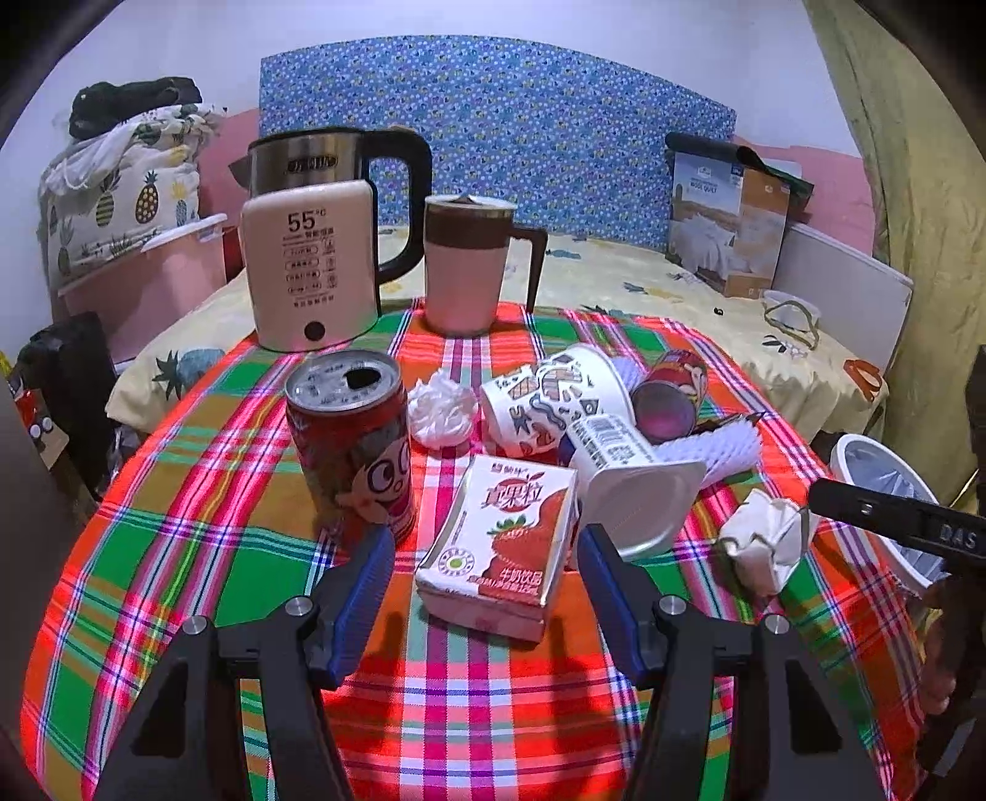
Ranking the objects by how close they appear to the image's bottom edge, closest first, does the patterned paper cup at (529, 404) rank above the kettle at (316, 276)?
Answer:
yes
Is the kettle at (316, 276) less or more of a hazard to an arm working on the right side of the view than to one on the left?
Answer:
less
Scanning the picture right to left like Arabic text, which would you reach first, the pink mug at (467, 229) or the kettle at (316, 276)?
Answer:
the pink mug
